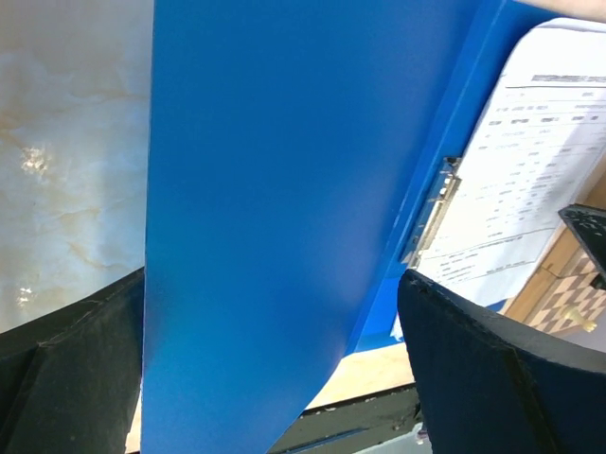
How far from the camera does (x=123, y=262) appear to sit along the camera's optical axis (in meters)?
0.221

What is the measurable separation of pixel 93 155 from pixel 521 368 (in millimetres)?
182

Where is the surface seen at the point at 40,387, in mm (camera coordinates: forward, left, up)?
(73, 49, -30)

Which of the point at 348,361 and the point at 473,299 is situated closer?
the point at 348,361

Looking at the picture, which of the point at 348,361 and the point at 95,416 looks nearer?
the point at 95,416

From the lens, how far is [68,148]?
174 millimetres

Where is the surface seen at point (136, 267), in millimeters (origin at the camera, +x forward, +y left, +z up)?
(227, 95, -23)

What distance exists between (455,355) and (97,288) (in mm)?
193

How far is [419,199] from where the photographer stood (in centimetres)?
32.3

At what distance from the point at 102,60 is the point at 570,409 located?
0.607ft

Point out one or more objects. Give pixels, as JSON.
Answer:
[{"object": "blue cover", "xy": [275, 188]}]

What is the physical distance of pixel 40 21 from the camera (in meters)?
0.145

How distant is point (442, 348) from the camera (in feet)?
0.365

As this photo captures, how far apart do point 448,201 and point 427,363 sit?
0.771 ft

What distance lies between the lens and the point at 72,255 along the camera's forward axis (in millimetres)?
203

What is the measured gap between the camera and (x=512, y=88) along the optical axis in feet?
0.992

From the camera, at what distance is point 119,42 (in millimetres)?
163

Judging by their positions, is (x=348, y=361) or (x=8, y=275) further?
(x=348, y=361)
